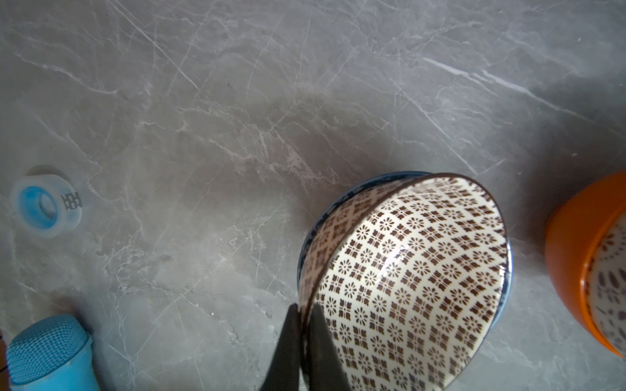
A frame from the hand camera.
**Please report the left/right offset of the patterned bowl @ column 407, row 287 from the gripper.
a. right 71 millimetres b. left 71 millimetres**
a. right 71 millimetres

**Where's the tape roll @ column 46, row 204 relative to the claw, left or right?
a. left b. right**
a. left

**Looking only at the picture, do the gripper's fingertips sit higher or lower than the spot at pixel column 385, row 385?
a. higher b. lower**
a. higher

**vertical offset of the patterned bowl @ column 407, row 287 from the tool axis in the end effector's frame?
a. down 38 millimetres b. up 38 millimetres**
a. down 38 millimetres

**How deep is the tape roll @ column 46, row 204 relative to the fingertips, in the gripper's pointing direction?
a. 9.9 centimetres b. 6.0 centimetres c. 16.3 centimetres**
a. 9.9 centimetres

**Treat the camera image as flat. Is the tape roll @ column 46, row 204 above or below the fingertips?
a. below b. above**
b. above

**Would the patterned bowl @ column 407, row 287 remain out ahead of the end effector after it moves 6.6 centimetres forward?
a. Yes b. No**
b. No

